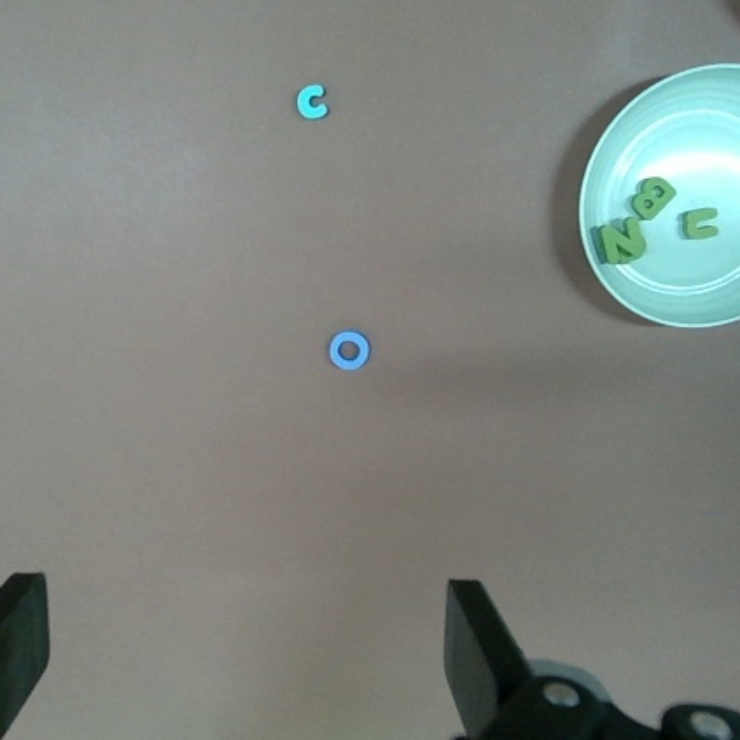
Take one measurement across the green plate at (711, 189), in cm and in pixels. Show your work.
Real size ≈ 19.6 cm
Edge pixels: (711, 65), (711, 324)
Size in the image = 324 - 65 = 259 px
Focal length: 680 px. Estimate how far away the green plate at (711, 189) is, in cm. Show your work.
Depth = focal length · real size / size in the image = 680 · 19.6 / 259 = 51.5 cm
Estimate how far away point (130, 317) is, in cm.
57.8
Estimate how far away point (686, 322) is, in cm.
54.0
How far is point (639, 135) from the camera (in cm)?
52.4
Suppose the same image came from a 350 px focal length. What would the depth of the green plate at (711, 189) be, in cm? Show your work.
Depth = focal length · real size / size in the image = 350 · 19.6 / 259 = 26.5 cm
